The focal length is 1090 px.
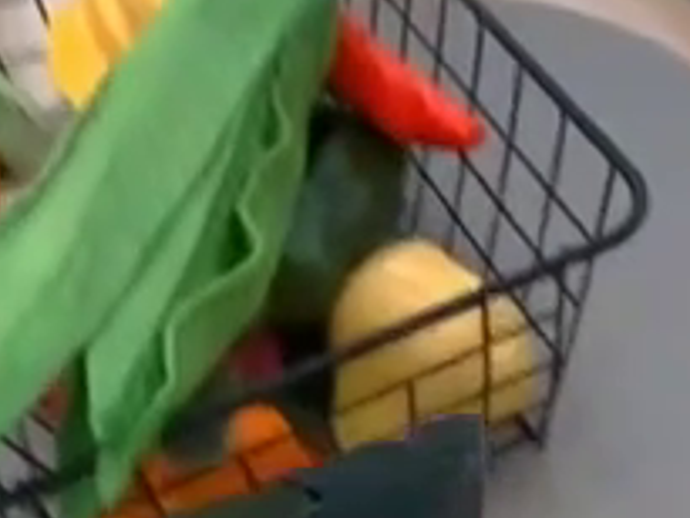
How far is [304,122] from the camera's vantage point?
0.411m

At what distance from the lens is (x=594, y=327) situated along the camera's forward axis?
440 mm

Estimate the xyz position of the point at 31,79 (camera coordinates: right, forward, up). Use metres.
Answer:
(-0.163, 0.600, 0.095)

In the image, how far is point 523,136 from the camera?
519mm

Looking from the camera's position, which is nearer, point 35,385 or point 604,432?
point 35,385

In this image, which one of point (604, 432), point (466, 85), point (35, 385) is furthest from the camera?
point (466, 85)

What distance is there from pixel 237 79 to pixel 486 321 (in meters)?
0.117

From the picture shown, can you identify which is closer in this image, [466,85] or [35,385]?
[35,385]

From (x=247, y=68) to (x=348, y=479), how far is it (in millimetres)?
311

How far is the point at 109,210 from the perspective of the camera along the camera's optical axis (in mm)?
321

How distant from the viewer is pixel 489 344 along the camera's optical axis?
1.186 ft

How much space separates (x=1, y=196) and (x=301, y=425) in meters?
0.178

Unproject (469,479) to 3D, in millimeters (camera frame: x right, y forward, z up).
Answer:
(11, 91, -19)

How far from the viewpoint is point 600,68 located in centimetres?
55.9

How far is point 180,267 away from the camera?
1.037 feet

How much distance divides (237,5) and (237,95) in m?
0.046

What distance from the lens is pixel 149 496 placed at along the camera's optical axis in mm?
315

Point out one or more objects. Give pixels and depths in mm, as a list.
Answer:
- yellow lemon (419, 344): 357 mm
